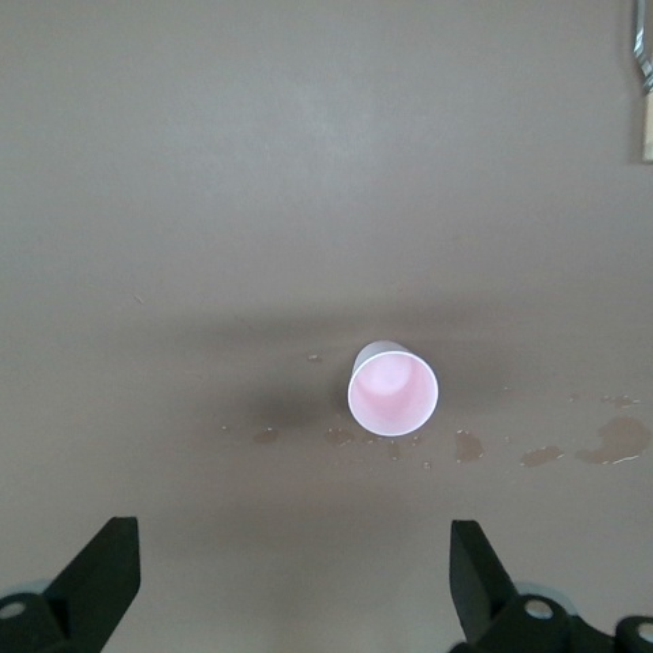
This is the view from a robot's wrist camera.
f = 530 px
From the fingertips, how far forward (along the gripper axis) is the pink cup at 395,387? (Unit: inches) A rough figure will do.
About 14 in, forward only.

Determine the left-right offset of the pink cup at 395,387 from the fingertips. (Unit: inches) A rough figure will do.
Probably 3 in right.

